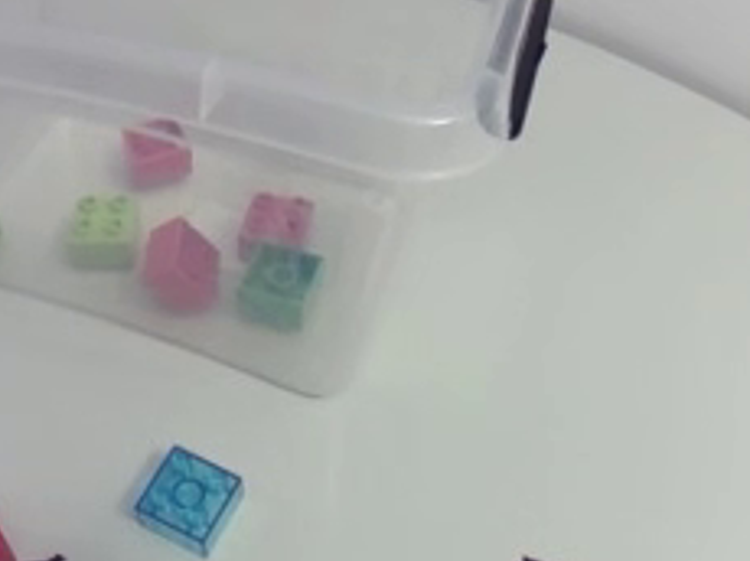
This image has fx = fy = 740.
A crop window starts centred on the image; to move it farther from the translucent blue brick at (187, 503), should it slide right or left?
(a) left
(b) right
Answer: b
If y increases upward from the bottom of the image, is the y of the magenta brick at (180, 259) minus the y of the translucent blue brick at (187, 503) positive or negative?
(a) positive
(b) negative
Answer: a
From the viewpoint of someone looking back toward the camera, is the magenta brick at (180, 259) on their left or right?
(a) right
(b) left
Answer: a
